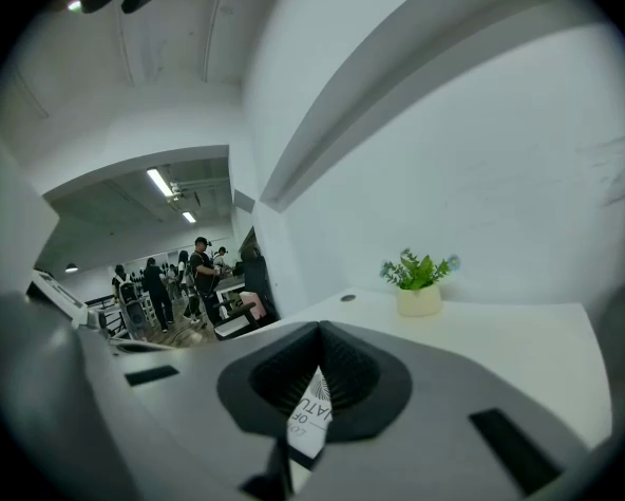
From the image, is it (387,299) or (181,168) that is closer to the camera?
(387,299)

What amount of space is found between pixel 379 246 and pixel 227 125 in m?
1.874

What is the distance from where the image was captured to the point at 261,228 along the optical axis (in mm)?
1337

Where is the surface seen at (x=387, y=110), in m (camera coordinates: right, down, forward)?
(0.241, -0.447, 0.371)

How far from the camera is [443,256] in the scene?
0.370m

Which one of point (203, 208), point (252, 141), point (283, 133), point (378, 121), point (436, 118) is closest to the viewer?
point (436, 118)

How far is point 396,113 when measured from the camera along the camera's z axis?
35.4cm

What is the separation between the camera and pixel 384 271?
0.466 meters

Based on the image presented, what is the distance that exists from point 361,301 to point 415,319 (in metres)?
0.233

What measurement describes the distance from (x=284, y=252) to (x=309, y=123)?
1023 mm

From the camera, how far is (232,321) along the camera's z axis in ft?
4.683

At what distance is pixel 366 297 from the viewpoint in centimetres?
59.8

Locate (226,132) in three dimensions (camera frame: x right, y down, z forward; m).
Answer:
(-0.888, -1.187, 1.266)

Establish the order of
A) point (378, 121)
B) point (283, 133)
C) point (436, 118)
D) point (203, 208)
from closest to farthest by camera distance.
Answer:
1. point (436, 118)
2. point (378, 121)
3. point (283, 133)
4. point (203, 208)

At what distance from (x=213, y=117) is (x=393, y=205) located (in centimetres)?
197.1

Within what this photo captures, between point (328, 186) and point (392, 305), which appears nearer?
point (392, 305)

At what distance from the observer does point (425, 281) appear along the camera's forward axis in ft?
1.183

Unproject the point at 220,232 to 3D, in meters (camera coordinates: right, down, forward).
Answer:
(-3.089, -0.592, 4.864)

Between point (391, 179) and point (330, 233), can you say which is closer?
point (391, 179)

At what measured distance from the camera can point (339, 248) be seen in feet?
2.568

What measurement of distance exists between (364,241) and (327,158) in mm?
433

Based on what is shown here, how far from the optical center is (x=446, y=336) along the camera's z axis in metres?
0.252

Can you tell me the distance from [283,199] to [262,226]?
30.1 centimetres
